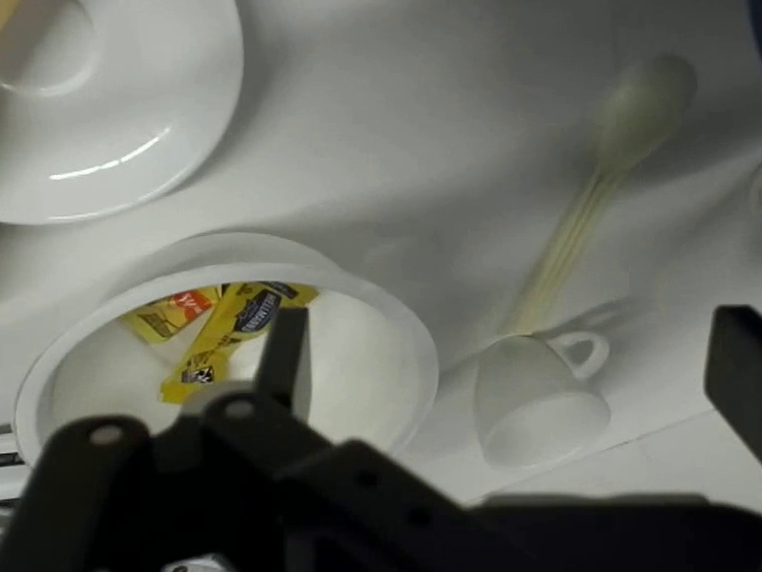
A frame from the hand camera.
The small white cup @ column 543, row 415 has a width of 6.0 centimeters.
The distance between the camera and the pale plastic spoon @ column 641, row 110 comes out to 29.8 centimeters.
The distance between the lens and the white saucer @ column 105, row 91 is 23.2 centimeters.
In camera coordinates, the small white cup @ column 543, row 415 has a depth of 34.6 centimeters.
